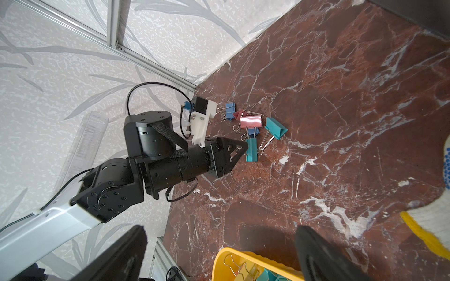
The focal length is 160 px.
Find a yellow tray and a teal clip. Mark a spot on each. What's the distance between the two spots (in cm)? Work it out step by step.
Yellow tray: at (286, 271), depth ≈ 20.3 cm
Teal clip: at (252, 151), depth ≈ 36.3 cm
Difference in the image plane ≈ 13.5 cm
Depth difference = 36.3 − 20.3 = 16.0 cm
Distance = √(difference in the image plane² + depth difference²) = √(13.5² + 16.0²) = 20.9 cm
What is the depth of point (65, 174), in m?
0.571
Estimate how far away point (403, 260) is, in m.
0.171
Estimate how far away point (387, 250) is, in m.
0.181
